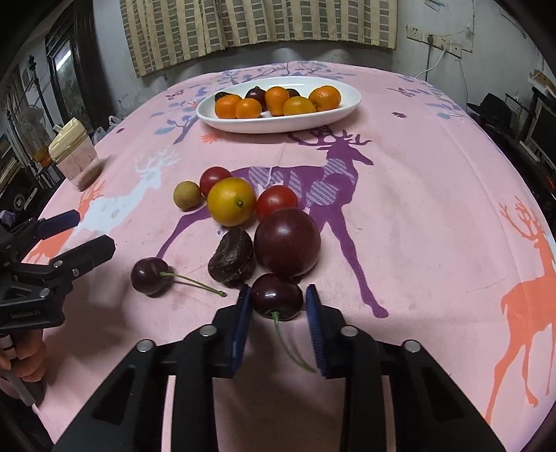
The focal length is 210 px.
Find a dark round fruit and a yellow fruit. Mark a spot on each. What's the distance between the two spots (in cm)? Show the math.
Dark round fruit: pixel (286, 242), depth: about 11.4 cm
Yellow fruit: pixel (232, 200), depth: about 14.1 cm
Gap in the image plane: about 4.5 cm
Depth gap = 14.1 - 11.4 = 2.7 cm
Straight-line distance = sqrt(gap in the image plane^2 + depth gap^2) = sqrt(4.5^2 + 2.7^2) = 5.2 cm
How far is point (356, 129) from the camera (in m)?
0.242
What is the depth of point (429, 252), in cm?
13.2
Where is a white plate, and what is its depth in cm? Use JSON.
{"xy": [265, 124], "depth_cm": 21.1}
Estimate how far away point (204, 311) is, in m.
0.128
